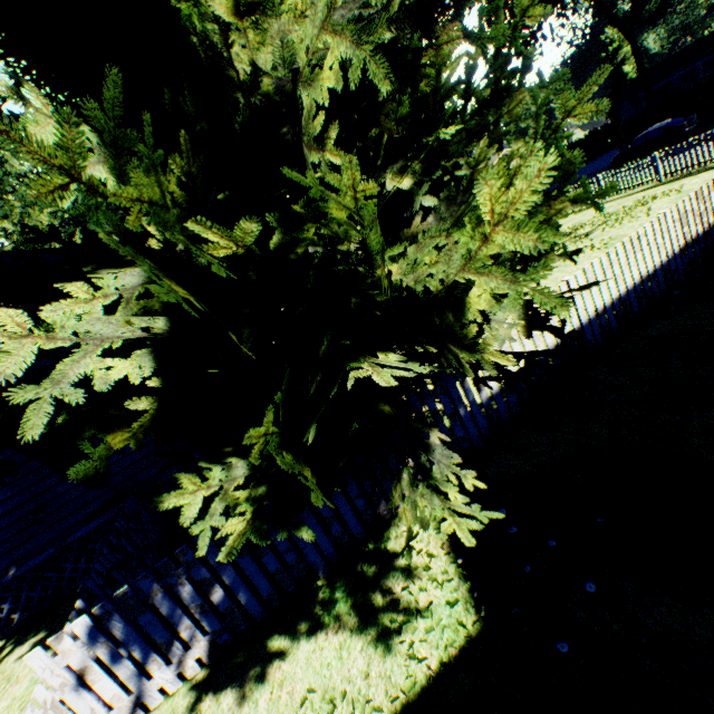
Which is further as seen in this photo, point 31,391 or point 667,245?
point 667,245

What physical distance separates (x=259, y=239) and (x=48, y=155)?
209 centimetres

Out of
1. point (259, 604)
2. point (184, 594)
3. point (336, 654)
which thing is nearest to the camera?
point (336, 654)

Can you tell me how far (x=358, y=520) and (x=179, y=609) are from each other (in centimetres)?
230

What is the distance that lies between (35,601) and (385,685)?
8409mm

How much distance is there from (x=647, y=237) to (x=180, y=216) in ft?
26.3

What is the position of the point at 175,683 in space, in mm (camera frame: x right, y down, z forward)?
(-2093, 3767, 4121)

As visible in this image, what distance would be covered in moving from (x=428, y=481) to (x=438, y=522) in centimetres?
162

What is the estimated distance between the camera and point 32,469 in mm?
7195

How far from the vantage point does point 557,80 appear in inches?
135

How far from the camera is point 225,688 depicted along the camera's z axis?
3941 millimetres

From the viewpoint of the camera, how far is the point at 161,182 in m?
2.15

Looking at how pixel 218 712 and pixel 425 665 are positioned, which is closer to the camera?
pixel 425 665

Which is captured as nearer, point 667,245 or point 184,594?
point 184,594

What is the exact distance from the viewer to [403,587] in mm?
3975

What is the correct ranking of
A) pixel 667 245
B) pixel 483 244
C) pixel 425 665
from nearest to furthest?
1. pixel 483 244
2. pixel 425 665
3. pixel 667 245

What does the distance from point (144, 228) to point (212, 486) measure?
7.17 ft

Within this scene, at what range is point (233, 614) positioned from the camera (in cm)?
431

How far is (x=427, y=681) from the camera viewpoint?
310 centimetres

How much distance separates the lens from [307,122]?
2996 millimetres

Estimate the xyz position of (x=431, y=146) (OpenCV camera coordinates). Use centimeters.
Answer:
(84, -238, 404)

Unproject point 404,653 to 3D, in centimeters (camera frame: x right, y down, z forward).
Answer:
(45, 283, 341)

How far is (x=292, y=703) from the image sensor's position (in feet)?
11.4
